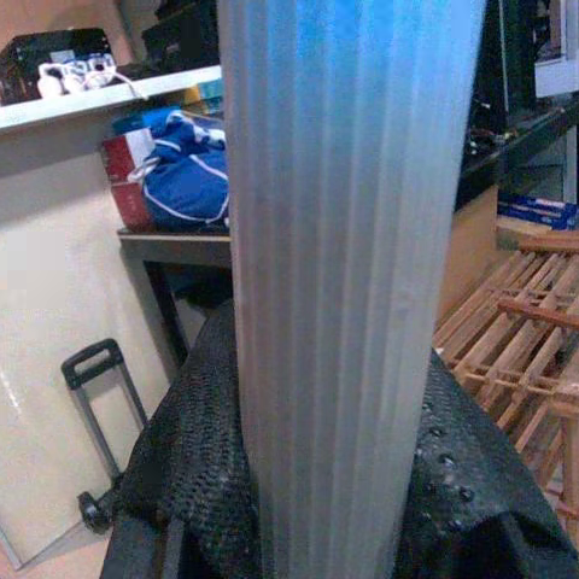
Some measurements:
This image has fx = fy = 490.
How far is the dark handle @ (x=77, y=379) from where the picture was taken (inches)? 45.4 inches
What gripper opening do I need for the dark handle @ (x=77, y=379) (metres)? 0.074 metres
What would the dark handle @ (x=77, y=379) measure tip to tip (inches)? 5.5 inches
